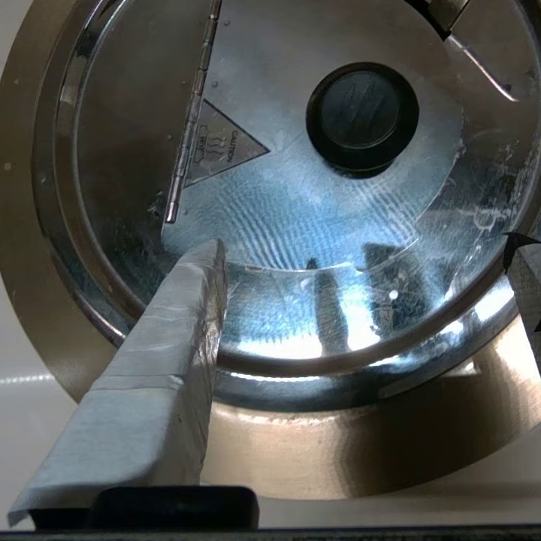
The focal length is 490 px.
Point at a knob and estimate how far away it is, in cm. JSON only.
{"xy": [362, 116], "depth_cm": 18.7}
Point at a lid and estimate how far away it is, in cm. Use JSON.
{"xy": [299, 203], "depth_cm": 20.3}
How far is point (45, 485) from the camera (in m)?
0.062
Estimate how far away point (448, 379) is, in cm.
18.2
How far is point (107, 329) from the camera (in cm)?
21.1
